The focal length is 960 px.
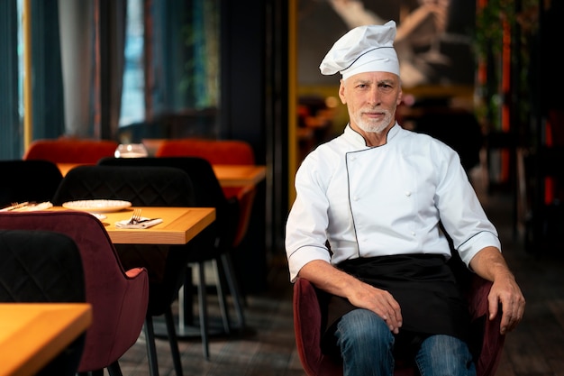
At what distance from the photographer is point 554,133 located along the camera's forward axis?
7164mm

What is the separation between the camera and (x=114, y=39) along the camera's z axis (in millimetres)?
6402

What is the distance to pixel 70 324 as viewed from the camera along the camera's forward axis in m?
1.54

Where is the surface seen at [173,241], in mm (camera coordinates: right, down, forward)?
(-332, 163, 2932)

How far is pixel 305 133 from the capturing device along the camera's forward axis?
430 inches

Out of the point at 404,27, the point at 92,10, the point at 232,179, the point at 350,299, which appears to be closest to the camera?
the point at 350,299

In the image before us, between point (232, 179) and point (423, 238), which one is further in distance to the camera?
point (232, 179)

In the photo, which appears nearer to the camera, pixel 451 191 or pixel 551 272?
pixel 451 191

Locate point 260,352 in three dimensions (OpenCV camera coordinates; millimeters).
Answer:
(-96, 745, 4348)

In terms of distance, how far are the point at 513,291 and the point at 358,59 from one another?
841 millimetres

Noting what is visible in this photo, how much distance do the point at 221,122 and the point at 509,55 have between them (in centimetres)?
602

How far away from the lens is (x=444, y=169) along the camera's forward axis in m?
2.88

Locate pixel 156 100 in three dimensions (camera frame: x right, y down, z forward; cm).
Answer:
(-91, -63, 692)

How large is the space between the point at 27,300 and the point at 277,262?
454 centimetres

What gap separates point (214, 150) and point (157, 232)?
8.22 feet

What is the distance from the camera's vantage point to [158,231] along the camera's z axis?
2932 mm

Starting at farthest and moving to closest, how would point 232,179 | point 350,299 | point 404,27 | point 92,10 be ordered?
1. point 404,27
2. point 92,10
3. point 232,179
4. point 350,299

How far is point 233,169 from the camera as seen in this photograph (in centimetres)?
508

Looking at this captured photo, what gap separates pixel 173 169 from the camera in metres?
3.65

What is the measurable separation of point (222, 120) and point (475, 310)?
3.22m

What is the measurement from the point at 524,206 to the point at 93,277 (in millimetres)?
5785

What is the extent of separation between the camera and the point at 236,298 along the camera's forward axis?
4.77 meters

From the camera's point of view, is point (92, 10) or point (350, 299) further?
point (92, 10)
